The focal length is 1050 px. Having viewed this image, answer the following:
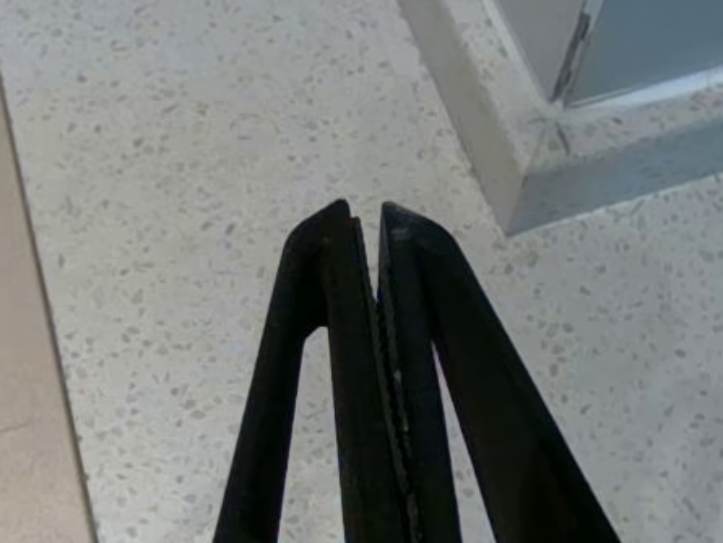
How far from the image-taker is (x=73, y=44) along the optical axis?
396 mm

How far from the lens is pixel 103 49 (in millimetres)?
396

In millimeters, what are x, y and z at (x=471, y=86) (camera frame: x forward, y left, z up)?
(355, -36, 62)

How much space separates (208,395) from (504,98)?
0.136 m

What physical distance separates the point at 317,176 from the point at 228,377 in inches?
3.22

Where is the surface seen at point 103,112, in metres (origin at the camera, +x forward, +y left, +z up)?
(0.384, 0.097, 0.059)

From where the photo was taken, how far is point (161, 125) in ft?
1.257

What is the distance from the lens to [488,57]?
34.8 cm

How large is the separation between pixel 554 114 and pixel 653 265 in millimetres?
69

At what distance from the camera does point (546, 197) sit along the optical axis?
353 millimetres

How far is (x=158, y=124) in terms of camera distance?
38.3 centimetres

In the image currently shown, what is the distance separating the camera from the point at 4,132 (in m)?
0.378

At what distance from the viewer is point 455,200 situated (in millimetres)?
375

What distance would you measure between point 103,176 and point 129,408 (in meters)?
0.089

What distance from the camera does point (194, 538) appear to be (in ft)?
1.056

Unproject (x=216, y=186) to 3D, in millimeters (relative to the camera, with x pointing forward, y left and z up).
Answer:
(374, 53, 31)

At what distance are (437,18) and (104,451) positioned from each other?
0.609 feet
